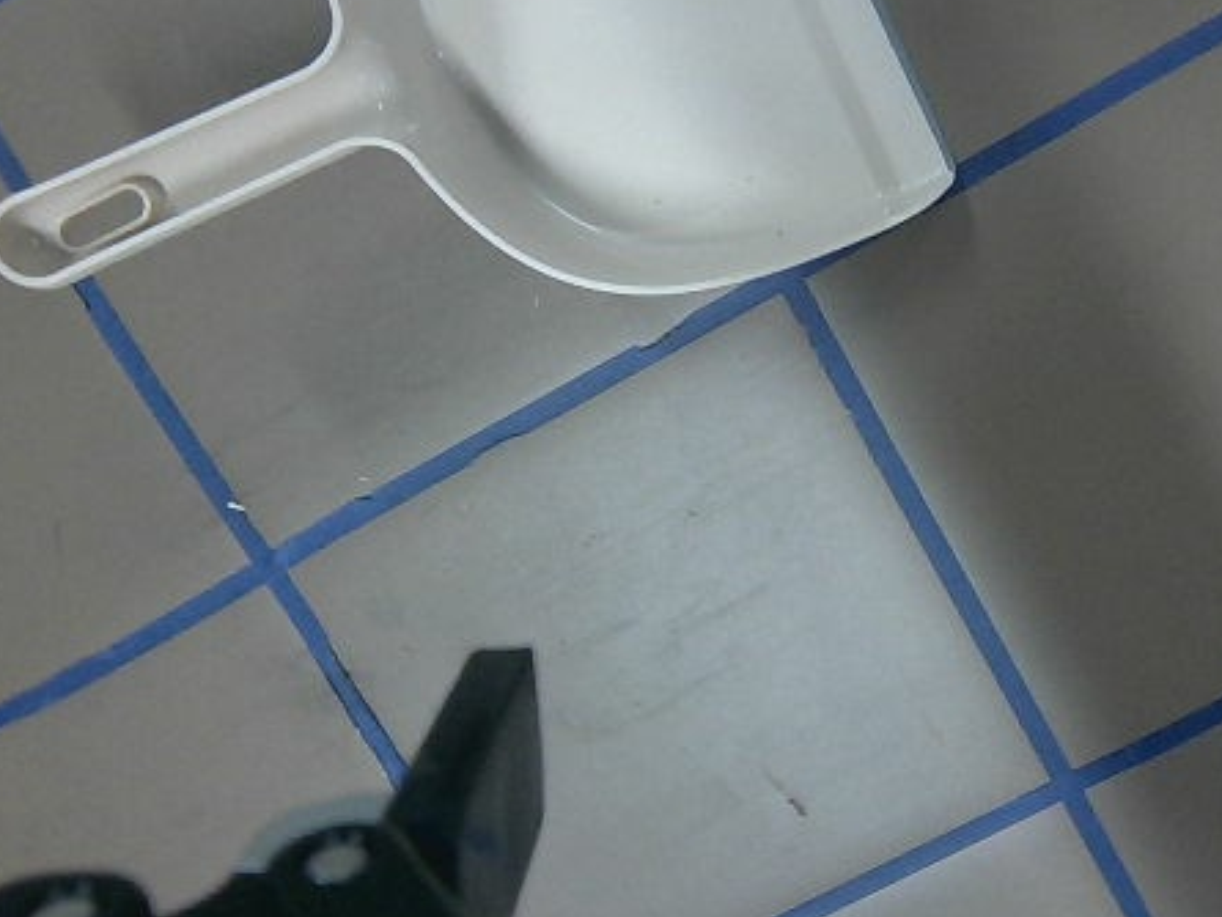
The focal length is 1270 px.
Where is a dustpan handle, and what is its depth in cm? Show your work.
Location: (97, 215)
Endpoints: (170, 128), (211, 216)
Size in pixels = √((211 - 170)² + (216 - 128)²) = 97 px
Real size ≈ 3.3 cm
Distance = focal length · real size / size in pixels = 1270 · 3.3 / 97 = 43.2 cm
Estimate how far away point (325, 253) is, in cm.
49.9
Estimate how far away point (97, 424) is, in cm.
50.8
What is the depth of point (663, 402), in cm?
49.8
